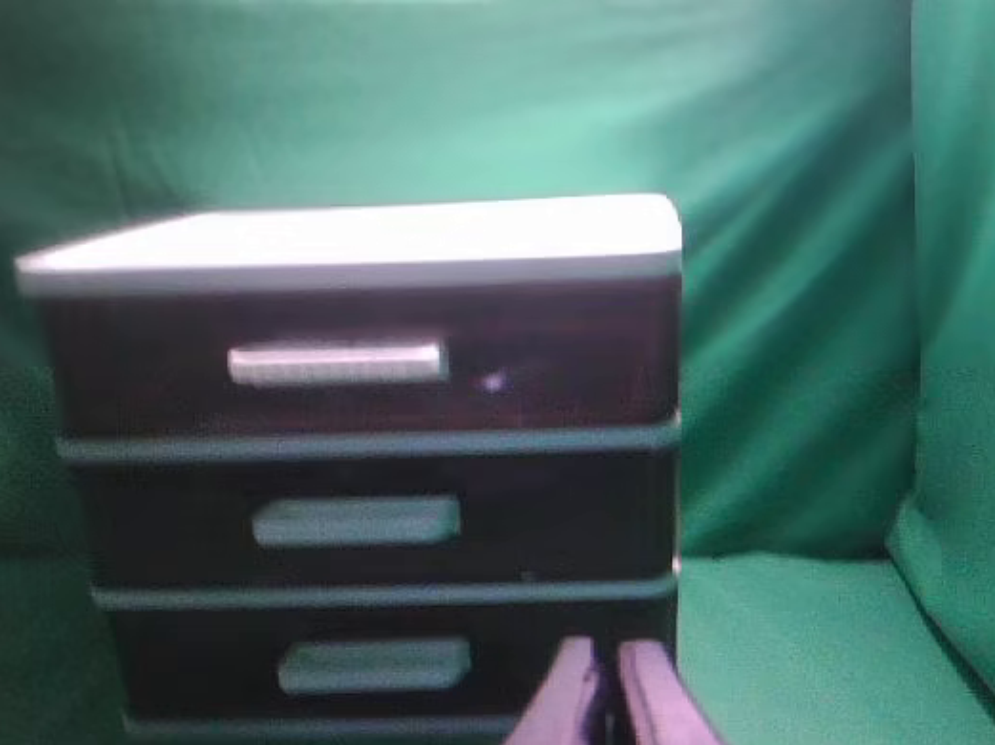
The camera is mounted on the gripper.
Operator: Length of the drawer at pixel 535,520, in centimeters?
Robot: 31.2 cm or so.
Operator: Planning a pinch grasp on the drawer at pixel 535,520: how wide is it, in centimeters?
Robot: That'd be about 7.1 cm.
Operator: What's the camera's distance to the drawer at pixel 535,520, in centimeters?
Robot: I'd estimate 50.0 cm.
